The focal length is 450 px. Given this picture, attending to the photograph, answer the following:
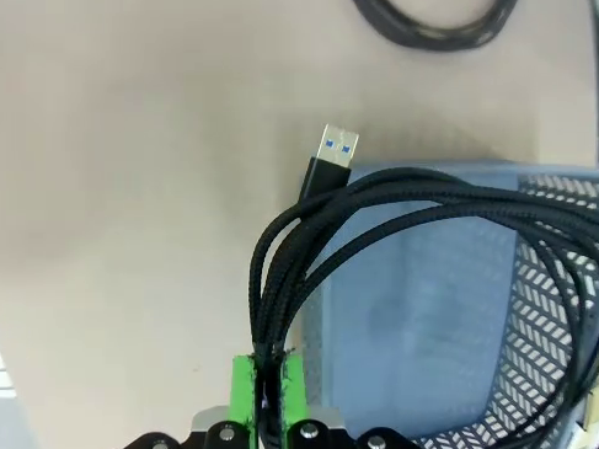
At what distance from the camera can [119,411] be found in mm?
355

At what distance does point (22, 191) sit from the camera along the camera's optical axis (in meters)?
0.30

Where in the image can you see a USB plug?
(330, 158)

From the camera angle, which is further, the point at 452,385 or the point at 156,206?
the point at 452,385

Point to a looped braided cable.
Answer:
(394, 223)

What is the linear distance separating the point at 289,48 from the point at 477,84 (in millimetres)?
159

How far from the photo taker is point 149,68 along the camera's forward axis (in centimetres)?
29.7

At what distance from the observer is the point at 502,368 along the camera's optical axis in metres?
0.40

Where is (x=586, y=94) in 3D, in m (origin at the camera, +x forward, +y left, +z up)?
(0.363, -0.283, 0.132)

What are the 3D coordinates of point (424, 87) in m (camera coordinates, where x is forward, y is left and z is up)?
(0.336, -0.101, 0.109)

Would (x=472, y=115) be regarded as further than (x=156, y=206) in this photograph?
Yes

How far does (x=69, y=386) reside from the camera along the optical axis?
13.45 inches

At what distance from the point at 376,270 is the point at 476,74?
0.19 meters

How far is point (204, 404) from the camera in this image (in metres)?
0.37

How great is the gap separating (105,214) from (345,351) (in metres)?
0.23

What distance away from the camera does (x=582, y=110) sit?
36.6cm

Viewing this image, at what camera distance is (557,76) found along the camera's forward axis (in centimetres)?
35.3

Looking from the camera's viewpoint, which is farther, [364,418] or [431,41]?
[364,418]

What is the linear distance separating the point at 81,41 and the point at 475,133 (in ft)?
1.04

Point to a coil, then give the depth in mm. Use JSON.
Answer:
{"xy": [431, 5], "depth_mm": 320}
